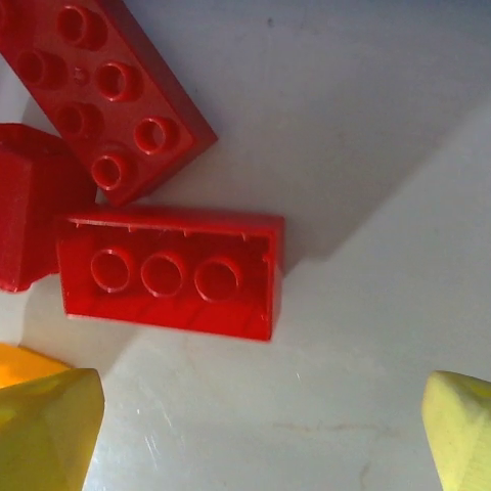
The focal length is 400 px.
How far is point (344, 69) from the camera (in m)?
0.108
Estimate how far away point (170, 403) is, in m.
0.153
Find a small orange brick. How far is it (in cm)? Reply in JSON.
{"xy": [6, 365], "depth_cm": 14.7}
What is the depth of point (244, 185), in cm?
12.2
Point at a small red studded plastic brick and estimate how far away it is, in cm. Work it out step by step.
Pixel: (83, 56)
Edge pixels: (44, 110), (145, 35)
Size in the image = sqrt((145 - 44)^2 + (110 - 35)^2) = 126 px
Actual size: about 3.4 cm
Depth = focal length * actual size / size in the image = 400 * 3.4 / 126 = 10.8 cm
